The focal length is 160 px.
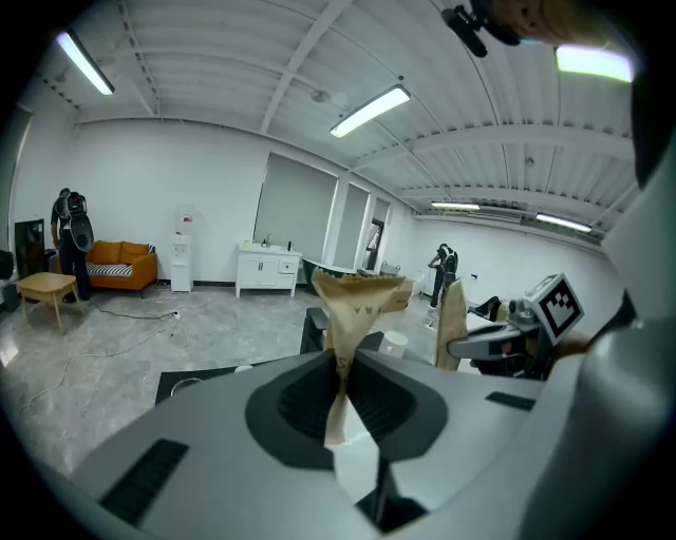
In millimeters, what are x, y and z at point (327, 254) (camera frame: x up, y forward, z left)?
(357, 3543, 221)

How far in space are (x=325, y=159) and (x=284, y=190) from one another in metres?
1.138

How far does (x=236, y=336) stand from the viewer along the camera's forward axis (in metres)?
1.410

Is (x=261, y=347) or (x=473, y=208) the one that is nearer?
(x=261, y=347)

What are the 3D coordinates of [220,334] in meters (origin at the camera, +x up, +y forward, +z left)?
(-0.665, 1.355, 1.210)

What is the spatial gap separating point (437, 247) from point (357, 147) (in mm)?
3639

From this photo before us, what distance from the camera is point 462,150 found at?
5.412 ft

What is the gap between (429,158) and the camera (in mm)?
2177

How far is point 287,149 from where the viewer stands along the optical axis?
2.484m

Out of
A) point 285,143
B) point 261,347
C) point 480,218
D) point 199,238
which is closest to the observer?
point 261,347

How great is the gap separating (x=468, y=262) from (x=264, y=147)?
17.956ft

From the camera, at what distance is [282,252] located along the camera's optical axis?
245.9cm

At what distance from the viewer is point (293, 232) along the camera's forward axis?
10.047 ft

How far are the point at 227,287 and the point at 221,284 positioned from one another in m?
0.142

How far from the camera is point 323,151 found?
8.562ft

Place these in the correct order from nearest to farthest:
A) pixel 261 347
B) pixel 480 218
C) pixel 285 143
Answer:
pixel 261 347
pixel 285 143
pixel 480 218

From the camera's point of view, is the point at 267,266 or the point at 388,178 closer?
the point at 267,266

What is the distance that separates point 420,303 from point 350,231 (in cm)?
266.2

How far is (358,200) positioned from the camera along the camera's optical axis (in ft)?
12.098

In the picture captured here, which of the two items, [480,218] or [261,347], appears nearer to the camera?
[261,347]

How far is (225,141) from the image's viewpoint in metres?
1.858

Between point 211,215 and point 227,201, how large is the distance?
13.53 inches

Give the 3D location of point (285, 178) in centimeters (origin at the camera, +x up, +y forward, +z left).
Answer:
(173.9, 268.0, 98.2)
